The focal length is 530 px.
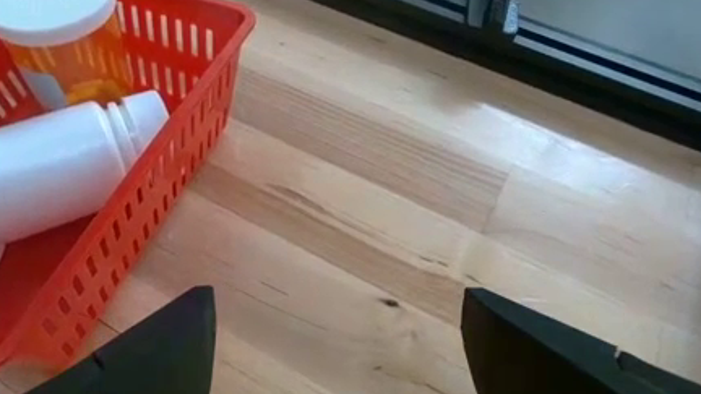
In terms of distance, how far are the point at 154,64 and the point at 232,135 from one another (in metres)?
0.045

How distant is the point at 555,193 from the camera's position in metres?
0.240

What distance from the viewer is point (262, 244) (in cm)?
20.8

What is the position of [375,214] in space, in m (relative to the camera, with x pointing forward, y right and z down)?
(0.223, 0.010, 0.008)

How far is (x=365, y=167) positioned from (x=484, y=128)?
0.063 meters

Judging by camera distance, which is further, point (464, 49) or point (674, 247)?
point (464, 49)

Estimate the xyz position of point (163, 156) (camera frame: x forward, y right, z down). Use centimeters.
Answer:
(16.8, -6.2, -1.3)

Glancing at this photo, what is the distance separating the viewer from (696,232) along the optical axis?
0.238m

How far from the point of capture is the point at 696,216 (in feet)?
0.796

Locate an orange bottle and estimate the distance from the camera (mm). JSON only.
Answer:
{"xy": [60, 21], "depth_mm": 169}

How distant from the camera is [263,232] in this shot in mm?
211

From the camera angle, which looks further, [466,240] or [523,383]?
[466,240]

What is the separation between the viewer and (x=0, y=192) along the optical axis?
0.164 metres

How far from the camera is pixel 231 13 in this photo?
0.648 feet

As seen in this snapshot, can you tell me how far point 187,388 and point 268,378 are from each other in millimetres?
103

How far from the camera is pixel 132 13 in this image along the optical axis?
208mm
